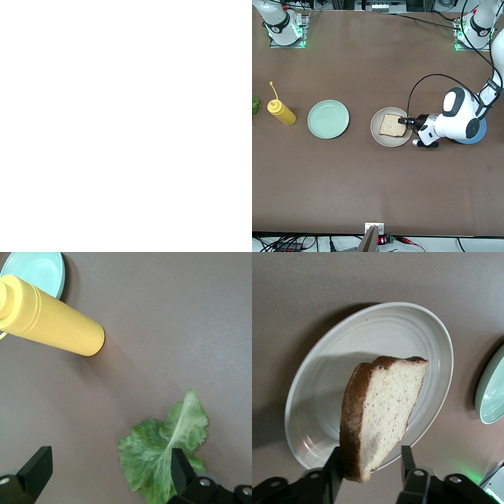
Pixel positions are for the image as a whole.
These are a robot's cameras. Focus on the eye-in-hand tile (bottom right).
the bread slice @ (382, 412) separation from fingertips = 4 cm
